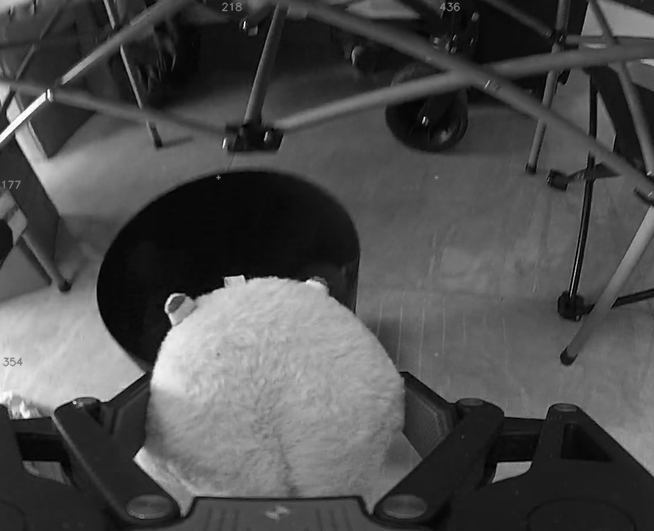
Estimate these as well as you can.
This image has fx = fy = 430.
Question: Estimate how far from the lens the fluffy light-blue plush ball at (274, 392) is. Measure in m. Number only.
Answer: 0.106

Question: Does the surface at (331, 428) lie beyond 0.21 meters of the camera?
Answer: No

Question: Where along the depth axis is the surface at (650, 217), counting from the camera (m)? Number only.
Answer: 0.345

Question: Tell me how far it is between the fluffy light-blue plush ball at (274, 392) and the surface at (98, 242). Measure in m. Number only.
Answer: 0.772

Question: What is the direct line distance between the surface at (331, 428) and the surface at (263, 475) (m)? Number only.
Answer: 0.021

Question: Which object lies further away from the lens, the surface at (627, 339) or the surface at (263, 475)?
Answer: surface at (627, 339)

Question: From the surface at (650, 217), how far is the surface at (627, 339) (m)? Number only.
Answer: 0.315

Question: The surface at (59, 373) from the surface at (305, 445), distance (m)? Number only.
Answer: 0.632

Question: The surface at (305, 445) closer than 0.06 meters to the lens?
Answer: No

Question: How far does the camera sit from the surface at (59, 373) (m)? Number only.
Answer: 0.569

